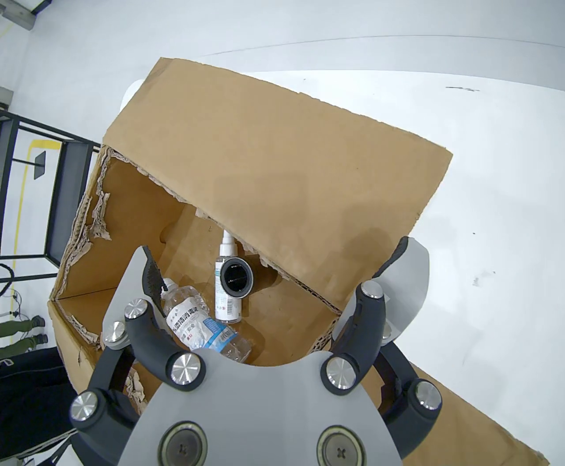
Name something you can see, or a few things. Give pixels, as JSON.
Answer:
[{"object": "clear labelled bottle", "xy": [195, 324]}, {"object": "white spray bottle", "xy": [227, 309]}]

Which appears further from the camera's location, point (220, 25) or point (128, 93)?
point (220, 25)

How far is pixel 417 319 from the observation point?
0.243 metres

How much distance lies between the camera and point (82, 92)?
1.755 m

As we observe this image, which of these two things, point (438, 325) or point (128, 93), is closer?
point (438, 325)

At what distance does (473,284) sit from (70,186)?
5.361 ft

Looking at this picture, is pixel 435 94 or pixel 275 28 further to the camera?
pixel 275 28

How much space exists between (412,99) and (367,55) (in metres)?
0.903

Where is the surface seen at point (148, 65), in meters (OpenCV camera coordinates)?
(-0.813, -1.148, 1.432)

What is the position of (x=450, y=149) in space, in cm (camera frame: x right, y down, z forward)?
(21.9, -9.4, 23.2)

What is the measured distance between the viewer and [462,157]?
0.227m

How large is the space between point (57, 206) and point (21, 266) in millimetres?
1619

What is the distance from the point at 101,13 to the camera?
1.741 m

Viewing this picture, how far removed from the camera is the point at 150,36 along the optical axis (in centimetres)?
144.1

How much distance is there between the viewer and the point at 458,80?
226mm

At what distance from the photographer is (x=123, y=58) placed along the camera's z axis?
1.555m

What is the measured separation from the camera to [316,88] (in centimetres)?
29.6

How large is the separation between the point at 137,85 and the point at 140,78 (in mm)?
1396
